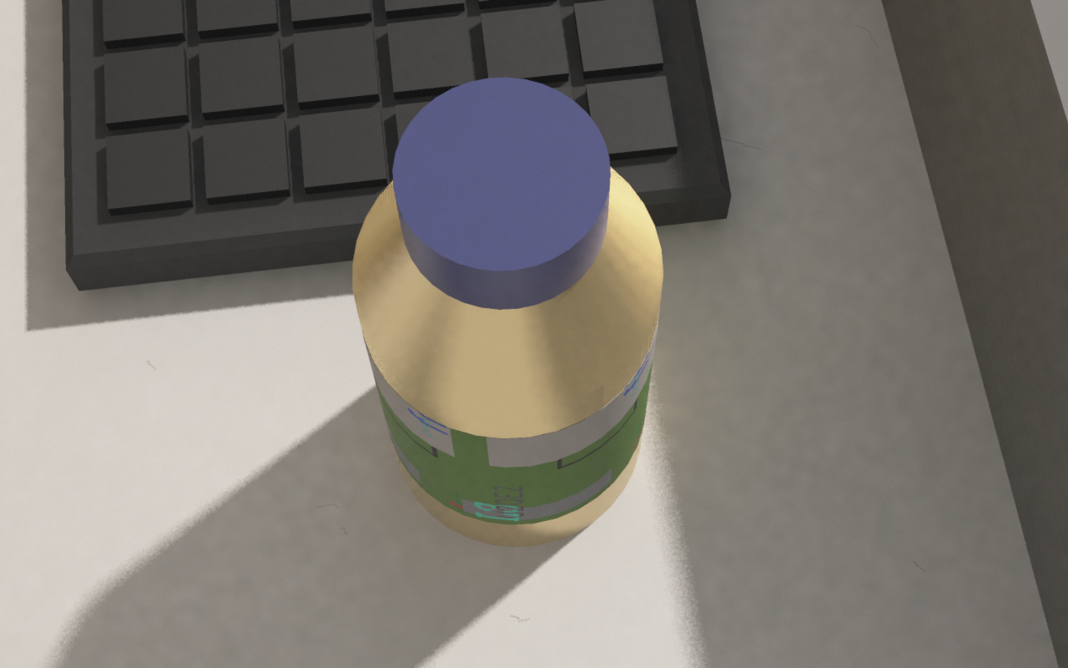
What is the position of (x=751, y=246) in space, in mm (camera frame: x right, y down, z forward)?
(44, -18, 347)

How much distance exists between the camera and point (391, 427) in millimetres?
299

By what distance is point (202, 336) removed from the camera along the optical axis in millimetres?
341

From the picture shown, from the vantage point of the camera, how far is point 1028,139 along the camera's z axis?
11.45 inches

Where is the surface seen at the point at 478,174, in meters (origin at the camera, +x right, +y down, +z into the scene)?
(-0.008, -0.022, 0.237)

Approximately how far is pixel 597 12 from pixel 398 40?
4.1 centimetres

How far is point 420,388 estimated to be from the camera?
0.259 m

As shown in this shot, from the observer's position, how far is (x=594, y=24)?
1.142 feet

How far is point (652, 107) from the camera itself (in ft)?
1.117

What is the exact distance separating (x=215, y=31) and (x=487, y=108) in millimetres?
126

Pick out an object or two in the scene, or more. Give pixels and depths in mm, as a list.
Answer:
- bottle (510, 313): 245 mm

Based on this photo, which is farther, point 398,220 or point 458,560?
point 458,560

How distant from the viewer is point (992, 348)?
32.6 cm

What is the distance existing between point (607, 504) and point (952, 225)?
0.089 metres

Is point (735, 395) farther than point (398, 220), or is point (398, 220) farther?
point (735, 395)

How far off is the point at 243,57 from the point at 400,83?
32 mm

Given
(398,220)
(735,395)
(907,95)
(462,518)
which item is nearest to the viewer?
(398,220)

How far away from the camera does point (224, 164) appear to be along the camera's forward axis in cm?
33.7
